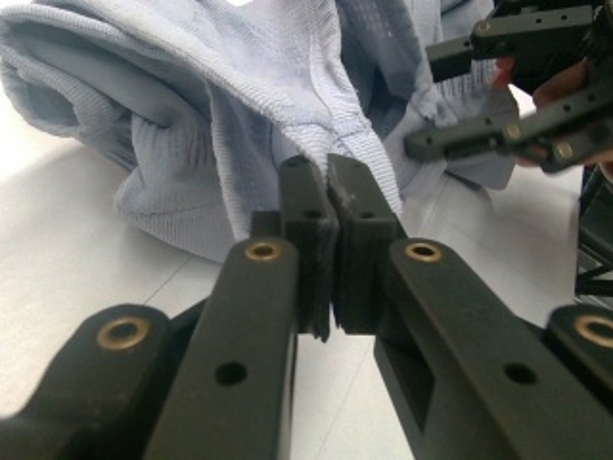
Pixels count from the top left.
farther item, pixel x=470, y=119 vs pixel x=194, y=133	Pixel x=470, y=119
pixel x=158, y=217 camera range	177 millimetres
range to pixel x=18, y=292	156 millimetres
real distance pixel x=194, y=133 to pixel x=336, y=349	115 millimetres
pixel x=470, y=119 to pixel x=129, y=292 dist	174 millimetres
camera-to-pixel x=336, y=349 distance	195 millimetres
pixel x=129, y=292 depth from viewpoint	173 millimetres
